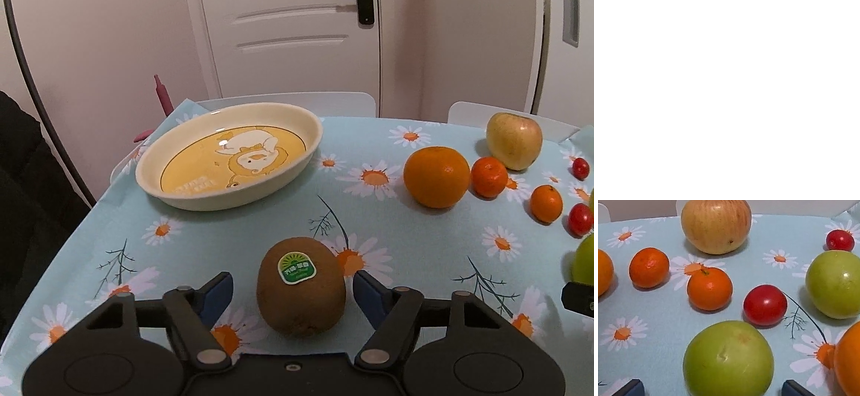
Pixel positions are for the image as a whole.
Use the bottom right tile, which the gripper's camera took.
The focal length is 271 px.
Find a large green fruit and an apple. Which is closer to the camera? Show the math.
Large green fruit: pixel (727, 365), depth ≈ 13.8 cm
Apple: pixel (715, 224), depth ≈ 24.9 cm
Comparison: 13.8 < 24.9
Closer to the camera: large green fruit
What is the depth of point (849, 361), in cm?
14.1
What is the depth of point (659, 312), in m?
0.23
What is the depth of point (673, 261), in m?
0.28
